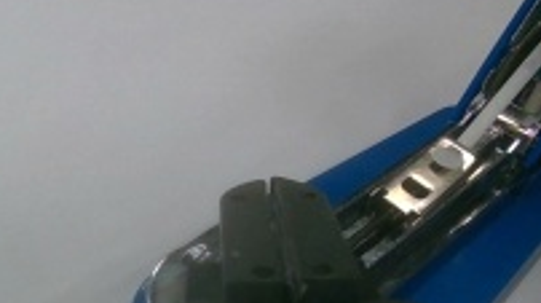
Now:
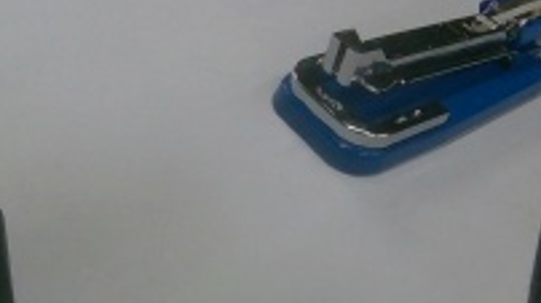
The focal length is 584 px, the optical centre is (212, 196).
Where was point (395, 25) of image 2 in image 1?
[326, 119]
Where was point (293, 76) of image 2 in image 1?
[151, 296]
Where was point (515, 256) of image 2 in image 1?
out of view
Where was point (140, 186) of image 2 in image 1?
out of view
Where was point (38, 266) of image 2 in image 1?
out of view
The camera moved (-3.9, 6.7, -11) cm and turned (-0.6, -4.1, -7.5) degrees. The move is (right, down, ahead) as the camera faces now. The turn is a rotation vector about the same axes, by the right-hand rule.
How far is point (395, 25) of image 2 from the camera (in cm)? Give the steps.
In image 1: (326, 119)
Lens distortion: small
Without the rotation = (326, 119) rotated by (0.6, 4.1, 7.5) degrees = (380, 130)
Shift in y = 130 − 25 = 105 px
Pixels from centre = 130 − 196 = -66 px
Depth = (focal length × move down − pixels from centre × move ahead) ÷ shift = (584 × 6.7 − (-66) × (-11)) ÷ 105 = (3912.8 − 726) ÷ 105 = 3186.8 ÷ 105 = 30.4 cm
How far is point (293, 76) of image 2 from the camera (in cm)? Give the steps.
In image 1: (151, 296)
Lens distortion: small
Without the rotation = (151, 296) rotated by (0.6, 4.1, 7.5) degrees = (181, 283)
Shift in y = 283 − 76 = 207 px
Pixels from centre = 283 − 196 = 87 px
Depth = (focal length × move down − pixels from centre × move ahead) ÷ shift = (584 × 6.7 − 87 × (-11)) ÷ 207 = (3912.8 − (-957)) ÷ 207 = 4869.8 ÷ 207 = 23.5 cm
